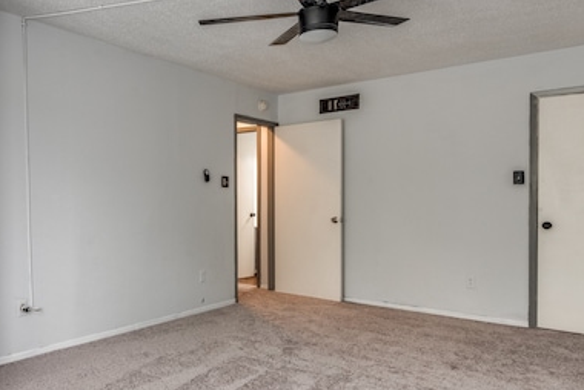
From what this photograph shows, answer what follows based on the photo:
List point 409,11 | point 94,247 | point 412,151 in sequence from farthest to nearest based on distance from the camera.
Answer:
point 412,151
point 94,247
point 409,11

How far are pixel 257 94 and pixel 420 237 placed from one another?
247 centimetres

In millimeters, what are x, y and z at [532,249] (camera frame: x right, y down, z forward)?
(2150, 491, 4213)

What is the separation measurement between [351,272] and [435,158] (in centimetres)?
156

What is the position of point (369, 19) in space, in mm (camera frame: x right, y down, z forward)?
(435, -983, 2661)

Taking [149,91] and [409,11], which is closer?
[409,11]

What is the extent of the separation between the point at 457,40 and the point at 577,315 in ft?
8.39

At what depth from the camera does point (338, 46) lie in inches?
158

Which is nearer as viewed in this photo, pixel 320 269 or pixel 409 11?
pixel 409 11

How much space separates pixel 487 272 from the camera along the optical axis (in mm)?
4446

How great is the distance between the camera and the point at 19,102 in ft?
11.2

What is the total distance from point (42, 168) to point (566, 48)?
4.40m

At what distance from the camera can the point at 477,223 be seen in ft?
14.8

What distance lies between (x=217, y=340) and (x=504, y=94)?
338cm

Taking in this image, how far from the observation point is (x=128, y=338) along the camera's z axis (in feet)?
12.7

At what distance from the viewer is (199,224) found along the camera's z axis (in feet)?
15.7

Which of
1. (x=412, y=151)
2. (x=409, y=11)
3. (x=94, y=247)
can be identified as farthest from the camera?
(x=412, y=151)

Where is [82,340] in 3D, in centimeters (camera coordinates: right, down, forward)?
(-168, 116, 374)

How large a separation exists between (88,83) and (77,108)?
23cm

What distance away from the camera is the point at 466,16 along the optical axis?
336cm

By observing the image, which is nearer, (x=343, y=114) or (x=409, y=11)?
(x=409, y=11)

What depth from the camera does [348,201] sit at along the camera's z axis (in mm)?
5333

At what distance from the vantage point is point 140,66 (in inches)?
166
